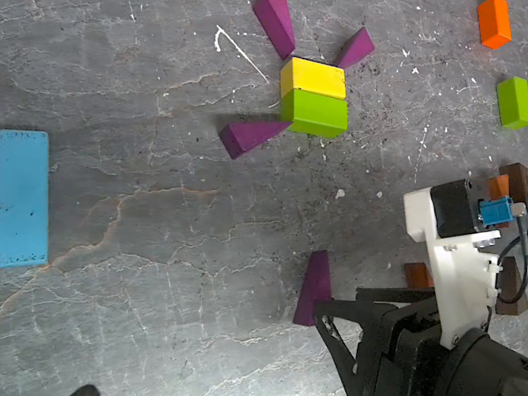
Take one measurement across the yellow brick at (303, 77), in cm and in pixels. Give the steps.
True size ≈ 6.4 cm
Endpoints: (280, 76), (344, 79)
Size in pixels = √((344 - 280)² + (79 - 76)²) = 64 px
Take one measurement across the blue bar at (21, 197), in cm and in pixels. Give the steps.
True size ≈ 8.5 cm
Endpoints: (21, 265), (22, 131)
Size in pixels = √((22 - 21)² + (265 - 131)²) = 134 px
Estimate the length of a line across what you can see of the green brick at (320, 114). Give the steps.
True size ≈ 6.7 cm
Endpoints: (280, 107), (348, 120)
Size in pixels = √((348 - 280)² + (120 - 107)²) = 69 px
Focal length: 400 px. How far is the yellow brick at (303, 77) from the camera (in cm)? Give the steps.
Distance from the camera = focal length · true size / size in pixels = 400 · 6.4 / 64 = 40.0 cm
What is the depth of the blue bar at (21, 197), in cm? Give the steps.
Distance from the camera = focal length · true size / size in pixels = 400 · 8.5 / 134 = 25.4 cm
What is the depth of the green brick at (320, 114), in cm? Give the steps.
Distance from the camera = focal length · true size / size in pixels = 400 · 6.7 / 69 = 38.8 cm
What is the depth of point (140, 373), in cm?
29.4
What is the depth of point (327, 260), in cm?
36.7
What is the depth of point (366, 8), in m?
0.47
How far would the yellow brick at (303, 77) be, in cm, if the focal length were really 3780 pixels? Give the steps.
Distance from the camera = focal length · true size / size in pixels = 3780 · 6.4 / 64 = 378.0 cm
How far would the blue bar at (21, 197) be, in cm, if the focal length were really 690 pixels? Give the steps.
Distance from the camera = focal length · true size / size in pixels = 690 · 8.5 / 134 = 43.8 cm
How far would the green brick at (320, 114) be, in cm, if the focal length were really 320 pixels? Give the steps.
Distance from the camera = focal length · true size / size in pixels = 320 · 6.7 / 69 = 31.1 cm
